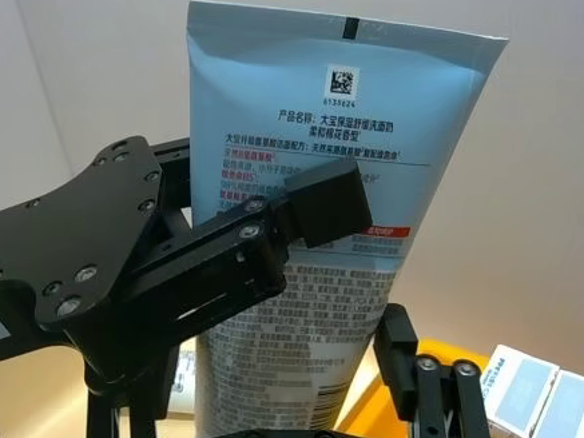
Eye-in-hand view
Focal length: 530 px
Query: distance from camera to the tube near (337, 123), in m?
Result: The tube near (337, 123) sits 0.133m from the camera.
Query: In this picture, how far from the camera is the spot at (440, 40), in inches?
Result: The depth of the spot at (440, 40) is 5.0in.
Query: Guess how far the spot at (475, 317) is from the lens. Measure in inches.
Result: The spot at (475, 317) is at a depth of 17.1in.
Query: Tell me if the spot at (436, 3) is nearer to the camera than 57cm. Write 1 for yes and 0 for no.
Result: 1
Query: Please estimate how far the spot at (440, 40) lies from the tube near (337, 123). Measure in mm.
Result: The distance of the spot at (440, 40) from the tube near (337, 123) is about 30mm.
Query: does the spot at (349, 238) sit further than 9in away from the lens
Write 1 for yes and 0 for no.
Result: 0
